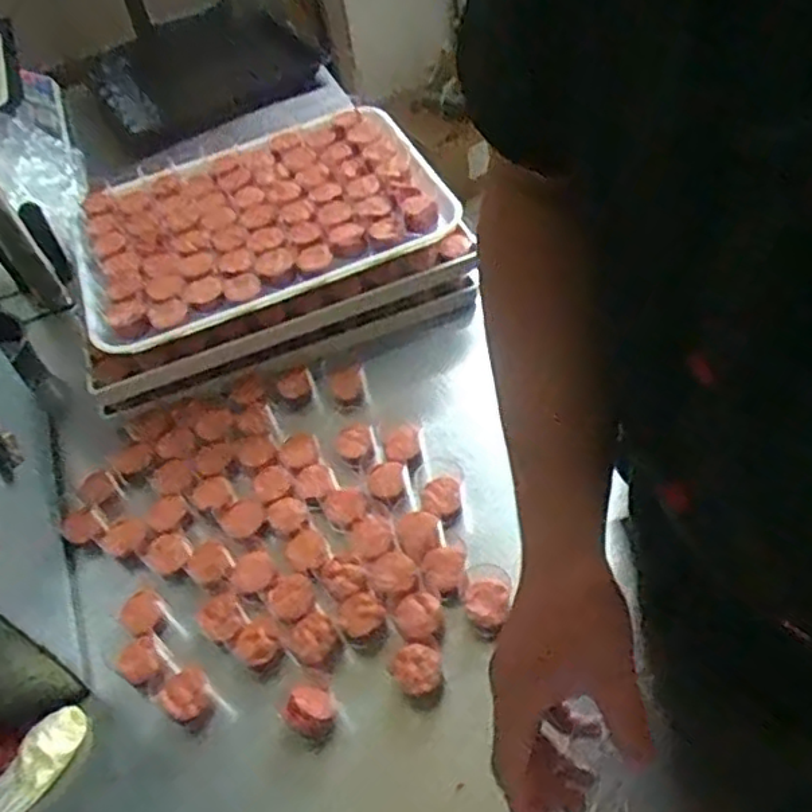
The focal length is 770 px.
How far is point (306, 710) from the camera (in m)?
0.610
